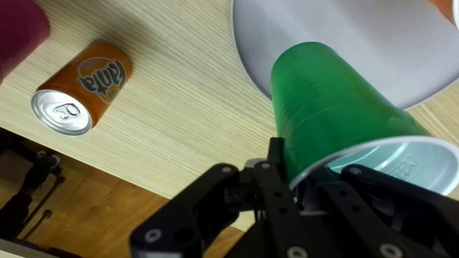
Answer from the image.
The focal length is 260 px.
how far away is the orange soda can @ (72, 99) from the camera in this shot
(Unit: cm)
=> 23.0
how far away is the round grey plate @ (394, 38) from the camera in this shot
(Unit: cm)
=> 27.3
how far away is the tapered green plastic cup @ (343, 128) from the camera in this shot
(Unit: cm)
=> 12.0
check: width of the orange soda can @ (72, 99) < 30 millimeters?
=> no
